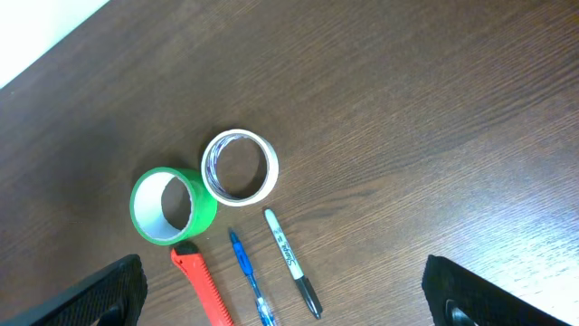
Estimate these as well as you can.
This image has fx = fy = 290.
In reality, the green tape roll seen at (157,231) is 9.2 cm wide.
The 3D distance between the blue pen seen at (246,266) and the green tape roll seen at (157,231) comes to 11.6 cm.
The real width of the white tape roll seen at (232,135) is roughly 9.3 cm.
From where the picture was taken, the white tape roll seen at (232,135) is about 35.4 cm away.
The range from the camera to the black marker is 33.6 cm.
